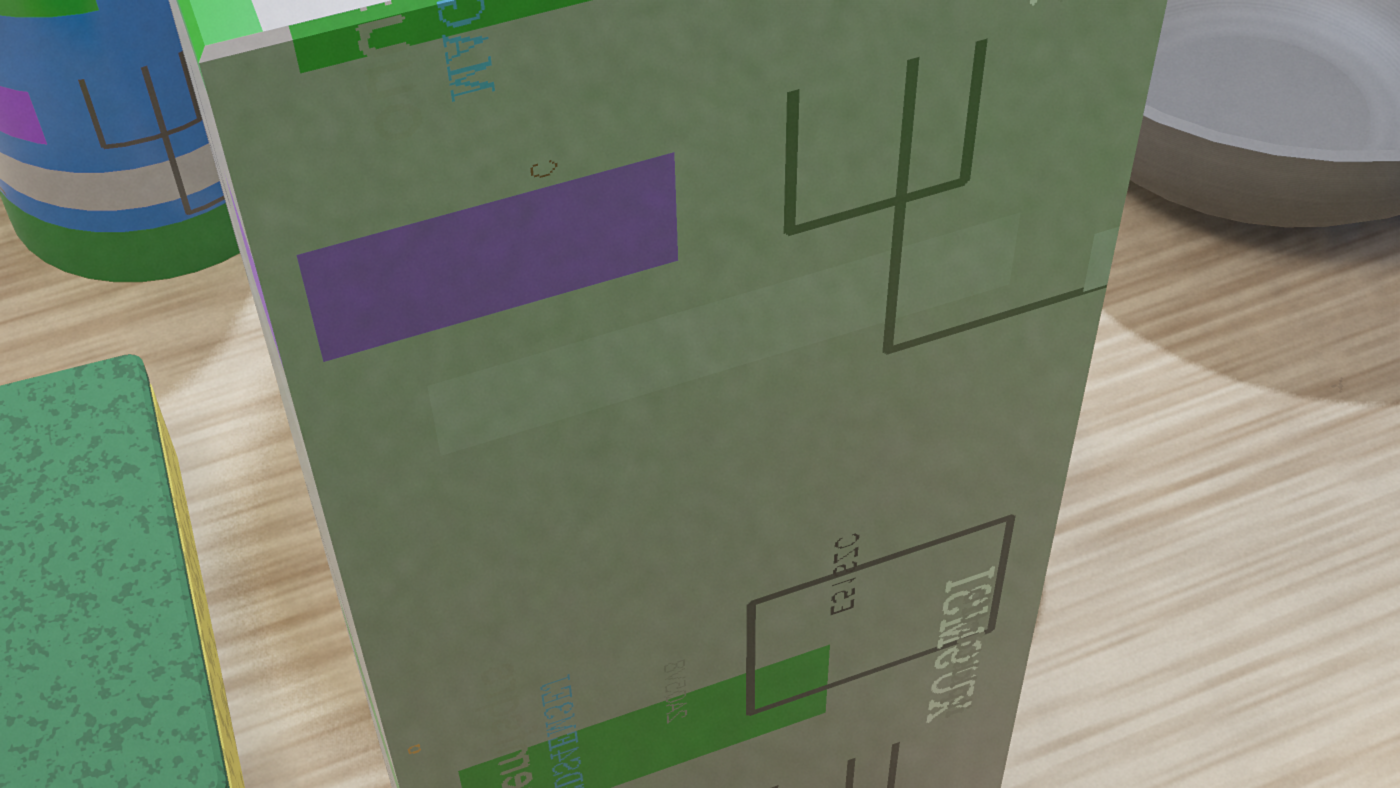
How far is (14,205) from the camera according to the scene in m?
0.40

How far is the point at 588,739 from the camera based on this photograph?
0.763ft

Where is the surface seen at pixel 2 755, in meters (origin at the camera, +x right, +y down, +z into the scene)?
(-0.107, 0.056, 0.292)

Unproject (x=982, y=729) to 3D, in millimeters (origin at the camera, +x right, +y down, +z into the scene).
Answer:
(40, 48, 271)

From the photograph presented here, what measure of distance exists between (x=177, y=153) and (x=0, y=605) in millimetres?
108

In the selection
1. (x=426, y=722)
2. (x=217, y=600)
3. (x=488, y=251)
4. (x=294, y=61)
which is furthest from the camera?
(x=217, y=600)

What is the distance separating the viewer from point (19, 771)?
11.41 inches

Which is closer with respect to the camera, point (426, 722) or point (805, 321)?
point (805, 321)

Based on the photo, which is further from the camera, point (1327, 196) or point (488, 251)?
point (1327, 196)

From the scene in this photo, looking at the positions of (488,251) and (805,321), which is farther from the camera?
(805,321)

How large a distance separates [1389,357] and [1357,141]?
0.06m

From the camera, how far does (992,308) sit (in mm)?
200

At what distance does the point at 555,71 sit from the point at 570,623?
3.08 inches

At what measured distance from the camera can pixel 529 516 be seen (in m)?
0.20

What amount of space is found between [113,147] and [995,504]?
217mm

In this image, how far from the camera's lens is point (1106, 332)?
15.21 inches

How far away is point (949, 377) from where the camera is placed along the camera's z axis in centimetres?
20.6

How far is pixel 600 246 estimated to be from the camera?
0.17 metres

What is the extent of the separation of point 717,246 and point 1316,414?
0.751ft

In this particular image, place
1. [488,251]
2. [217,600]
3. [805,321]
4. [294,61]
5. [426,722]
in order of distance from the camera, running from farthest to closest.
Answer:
[217,600] > [426,722] > [805,321] > [488,251] > [294,61]

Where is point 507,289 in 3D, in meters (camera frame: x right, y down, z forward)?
(-0.017, -0.009, 0.171)

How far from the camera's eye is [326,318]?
165 mm

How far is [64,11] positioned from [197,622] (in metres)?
0.12
